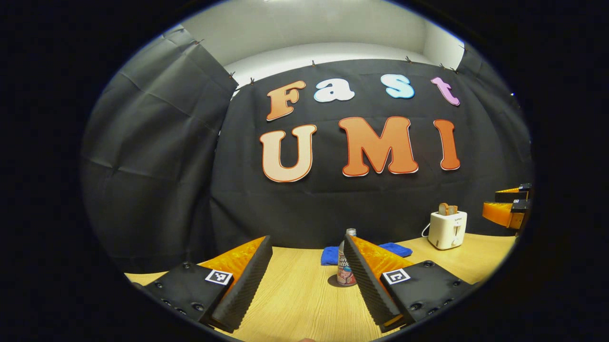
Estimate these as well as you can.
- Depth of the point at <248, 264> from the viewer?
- ~8.9 cm
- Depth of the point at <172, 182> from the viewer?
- ~54.5 cm
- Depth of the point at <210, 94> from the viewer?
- ~82.8 cm
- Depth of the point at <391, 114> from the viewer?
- ~61.2 cm
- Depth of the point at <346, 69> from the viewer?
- ~79.0 cm
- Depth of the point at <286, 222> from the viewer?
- ~64.4 cm
